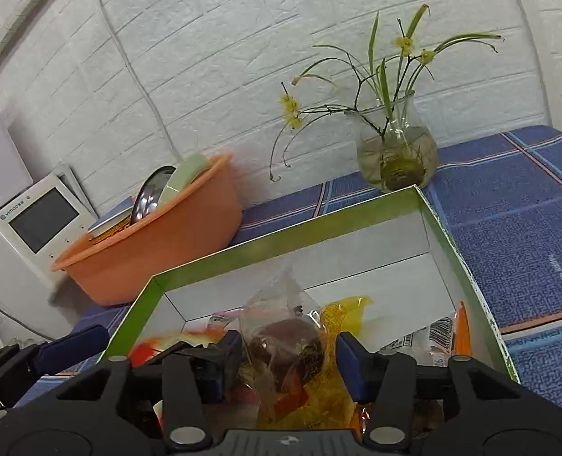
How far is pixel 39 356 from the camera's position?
0.524ft

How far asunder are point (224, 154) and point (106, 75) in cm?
32.9

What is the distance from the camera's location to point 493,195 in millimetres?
328

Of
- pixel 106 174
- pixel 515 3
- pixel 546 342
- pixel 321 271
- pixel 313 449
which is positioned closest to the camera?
pixel 313 449

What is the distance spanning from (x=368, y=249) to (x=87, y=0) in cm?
71.1

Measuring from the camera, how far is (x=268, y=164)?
1.984 ft

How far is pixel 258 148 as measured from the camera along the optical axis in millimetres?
594

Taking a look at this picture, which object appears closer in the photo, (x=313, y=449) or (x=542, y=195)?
(x=313, y=449)

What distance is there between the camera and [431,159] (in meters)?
0.401

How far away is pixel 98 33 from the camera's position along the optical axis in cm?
53.1

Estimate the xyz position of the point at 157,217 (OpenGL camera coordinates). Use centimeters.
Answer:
(-14.4, 1.4, -38.1)

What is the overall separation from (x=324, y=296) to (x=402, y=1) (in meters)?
0.450

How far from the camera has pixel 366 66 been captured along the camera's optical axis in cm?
47.8

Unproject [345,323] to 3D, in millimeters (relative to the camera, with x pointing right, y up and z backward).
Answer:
(40, -60, -205)

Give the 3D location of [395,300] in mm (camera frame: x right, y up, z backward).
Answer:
(93, -58, -262)

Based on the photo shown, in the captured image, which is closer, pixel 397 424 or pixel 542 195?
pixel 397 424

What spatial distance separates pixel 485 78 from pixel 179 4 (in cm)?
52.3

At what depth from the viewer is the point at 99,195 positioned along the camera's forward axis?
2.410ft

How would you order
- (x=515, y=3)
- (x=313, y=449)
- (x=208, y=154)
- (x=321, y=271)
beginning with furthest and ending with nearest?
(x=208, y=154)
(x=515, y=3)
(x=321, y=271)
(x=313, y=449)

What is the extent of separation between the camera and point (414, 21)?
34.9cm

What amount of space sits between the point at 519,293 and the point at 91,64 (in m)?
0.780

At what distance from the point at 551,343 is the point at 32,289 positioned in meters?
0.846

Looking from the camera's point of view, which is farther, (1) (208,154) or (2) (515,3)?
(1) (208,154)
